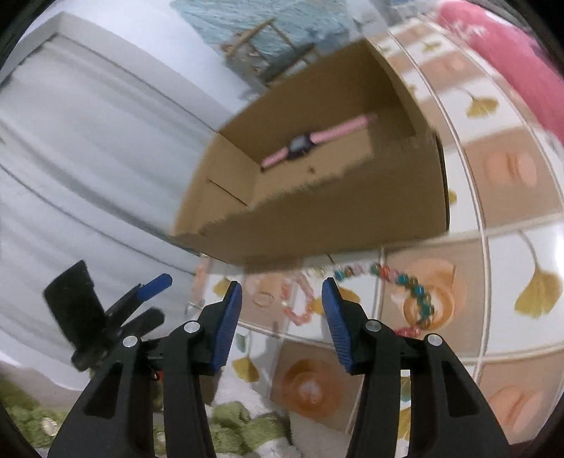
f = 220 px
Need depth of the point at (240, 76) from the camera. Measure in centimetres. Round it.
157 centimetres.
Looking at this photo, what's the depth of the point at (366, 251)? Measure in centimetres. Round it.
19 centimetres.
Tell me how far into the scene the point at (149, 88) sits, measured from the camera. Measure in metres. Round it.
1.17 metres.
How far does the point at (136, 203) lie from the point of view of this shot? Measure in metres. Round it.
1.11 metres.
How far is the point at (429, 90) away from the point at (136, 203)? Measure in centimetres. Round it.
141 centimetres.
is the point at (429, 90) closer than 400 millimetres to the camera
Yes.
